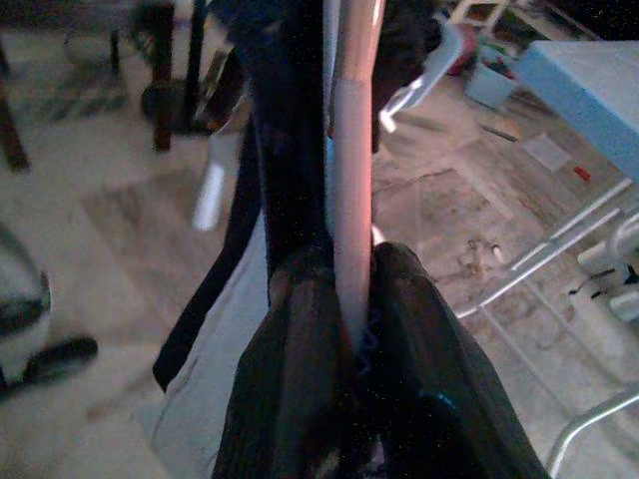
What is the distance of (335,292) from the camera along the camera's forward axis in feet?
0.225

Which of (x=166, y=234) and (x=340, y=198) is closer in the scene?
(x=340, y=198)

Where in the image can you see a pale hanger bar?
[351,191]

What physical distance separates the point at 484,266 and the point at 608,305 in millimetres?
471

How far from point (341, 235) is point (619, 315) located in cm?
163.8

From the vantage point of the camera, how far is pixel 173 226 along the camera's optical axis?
3.367 feet

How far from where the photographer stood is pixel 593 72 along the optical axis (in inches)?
21.69

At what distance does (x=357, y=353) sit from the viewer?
0.223 feet

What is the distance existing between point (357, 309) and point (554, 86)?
575 mm

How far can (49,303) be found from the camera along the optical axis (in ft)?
1.906

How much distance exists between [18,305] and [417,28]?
0.708 m

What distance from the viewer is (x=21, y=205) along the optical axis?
3.086 ft

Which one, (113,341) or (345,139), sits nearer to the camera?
(345,139)

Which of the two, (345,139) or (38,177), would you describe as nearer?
(345,139)

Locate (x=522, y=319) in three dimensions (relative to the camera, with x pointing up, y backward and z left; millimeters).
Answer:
(-253, -1199, -603)

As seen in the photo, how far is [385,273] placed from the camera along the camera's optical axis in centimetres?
7.3

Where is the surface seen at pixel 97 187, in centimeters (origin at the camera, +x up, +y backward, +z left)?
(12.0, -103.0, 56.2)

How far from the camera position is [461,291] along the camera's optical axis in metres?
1.197
